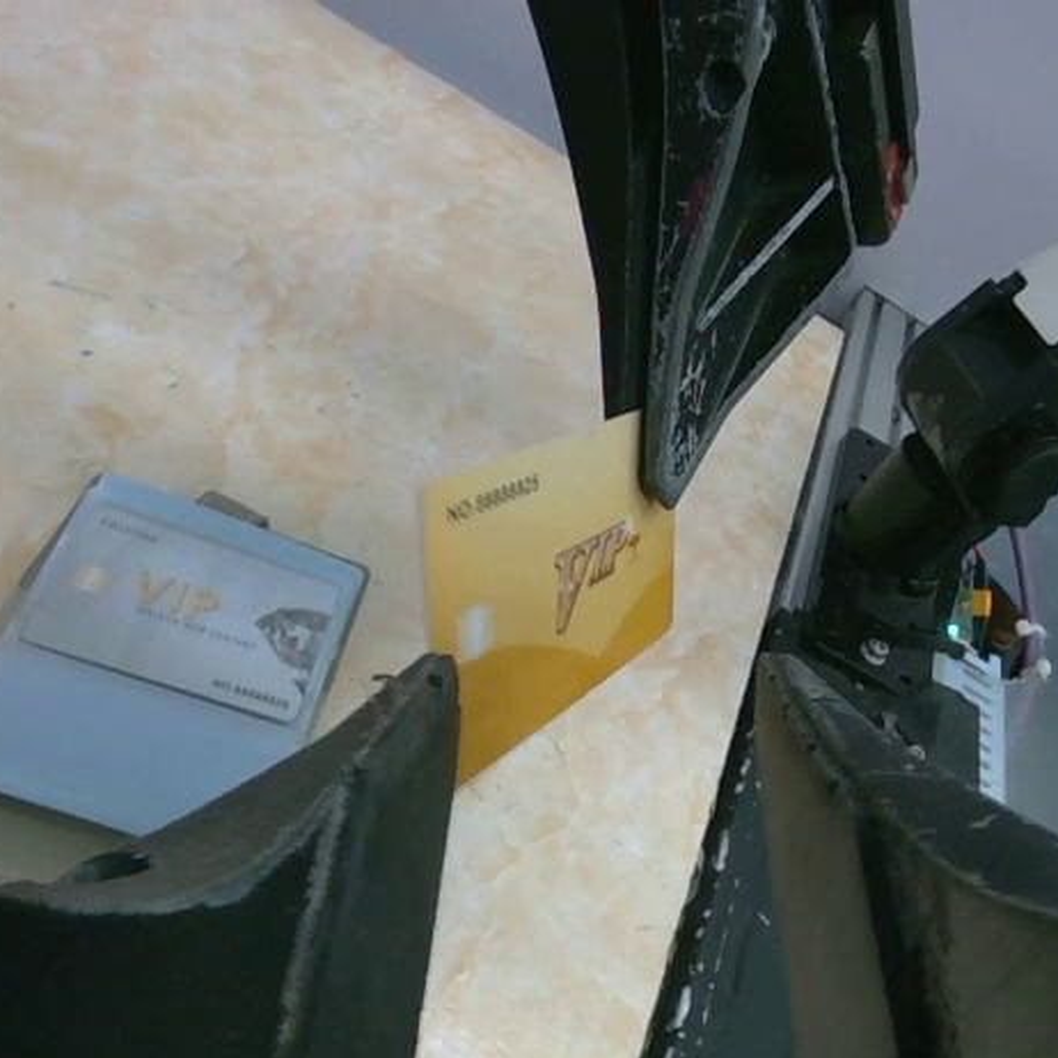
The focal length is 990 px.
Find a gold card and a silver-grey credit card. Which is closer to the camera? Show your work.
Gold card: pixel (550, 539), depth ~ 17.5 cm
Silver-grey credit card: pixel (161, 605), depth ~ 32.1 cm
Compare the depths: 17.5 < 32.1
Closer: gold card
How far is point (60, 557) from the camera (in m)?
0.316
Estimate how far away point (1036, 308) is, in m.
0.426
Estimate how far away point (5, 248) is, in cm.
40.9
